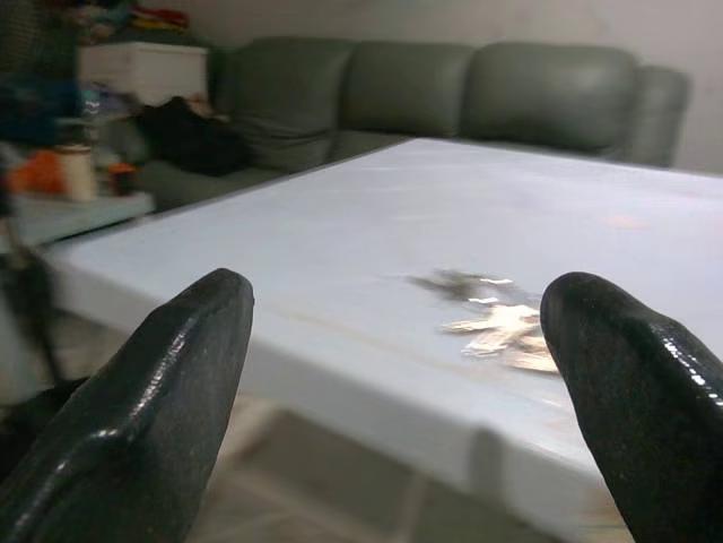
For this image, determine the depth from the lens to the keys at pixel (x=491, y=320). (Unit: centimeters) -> 28 cm
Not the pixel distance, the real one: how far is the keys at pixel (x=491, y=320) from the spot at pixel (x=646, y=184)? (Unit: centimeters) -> 59 cm
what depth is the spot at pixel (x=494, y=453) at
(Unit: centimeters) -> 21 cm
